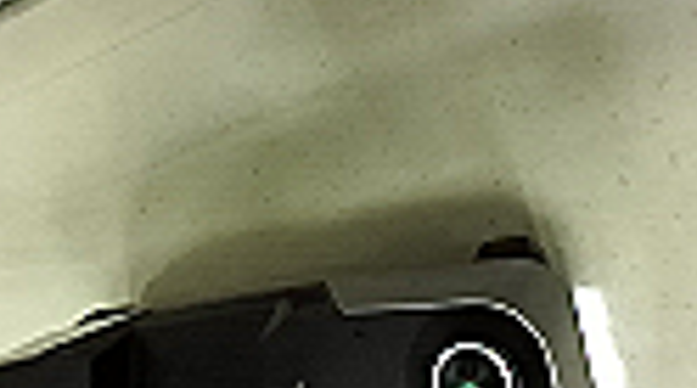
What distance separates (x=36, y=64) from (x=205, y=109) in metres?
0.375

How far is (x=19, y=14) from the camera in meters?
0.963

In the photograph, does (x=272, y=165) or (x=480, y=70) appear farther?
(x=272, y=165)

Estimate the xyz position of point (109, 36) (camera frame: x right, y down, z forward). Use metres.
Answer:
(-0.394, -0.262, 0.879)

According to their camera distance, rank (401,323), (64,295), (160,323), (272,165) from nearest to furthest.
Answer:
(401,323)
(160,323)
(272,165)
(64,295)

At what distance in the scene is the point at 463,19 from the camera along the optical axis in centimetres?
64.2

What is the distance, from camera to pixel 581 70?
583mm

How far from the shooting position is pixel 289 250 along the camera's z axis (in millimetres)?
733

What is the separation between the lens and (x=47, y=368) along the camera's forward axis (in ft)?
1.722

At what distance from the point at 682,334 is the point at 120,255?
0.807m

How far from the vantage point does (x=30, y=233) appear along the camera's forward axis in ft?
3.107

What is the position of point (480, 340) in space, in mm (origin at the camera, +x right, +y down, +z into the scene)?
(89, 99, 338)

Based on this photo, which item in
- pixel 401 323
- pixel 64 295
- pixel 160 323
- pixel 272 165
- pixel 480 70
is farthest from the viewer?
pixel 64 295

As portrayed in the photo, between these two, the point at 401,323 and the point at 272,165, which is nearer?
the point at 401,323

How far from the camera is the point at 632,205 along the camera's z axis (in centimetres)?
55.5

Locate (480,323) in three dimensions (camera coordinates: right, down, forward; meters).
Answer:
(0.091, 0.089, 0.343)

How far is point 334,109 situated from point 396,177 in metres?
0.133

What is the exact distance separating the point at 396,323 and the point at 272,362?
0.112 m

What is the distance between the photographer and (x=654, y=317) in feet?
1.768

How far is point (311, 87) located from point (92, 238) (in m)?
0.464

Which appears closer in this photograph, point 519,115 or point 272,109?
point 519,115

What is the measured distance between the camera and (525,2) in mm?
611

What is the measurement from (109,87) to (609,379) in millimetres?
855
